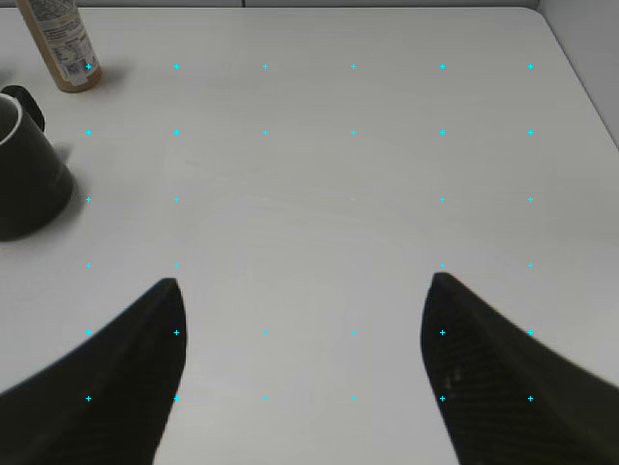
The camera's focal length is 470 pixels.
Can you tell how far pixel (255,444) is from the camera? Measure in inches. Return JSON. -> {"result_in": 11.7}
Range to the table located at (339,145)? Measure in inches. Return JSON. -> {"result_in": 18.2}
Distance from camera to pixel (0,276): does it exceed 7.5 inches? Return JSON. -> {"result": true}
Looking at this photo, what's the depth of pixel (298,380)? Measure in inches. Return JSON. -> {"result_in": 12.7}
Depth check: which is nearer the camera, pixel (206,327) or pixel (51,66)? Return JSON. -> {"result": "pixel (206,327)"}
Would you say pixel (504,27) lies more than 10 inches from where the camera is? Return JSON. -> {"result": true}
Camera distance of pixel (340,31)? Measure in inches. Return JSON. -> {"result_in": 23.2}
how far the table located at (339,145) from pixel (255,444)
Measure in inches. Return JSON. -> {"result_in": 10.8}
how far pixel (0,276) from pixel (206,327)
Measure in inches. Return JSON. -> {"result_in": 6.8}
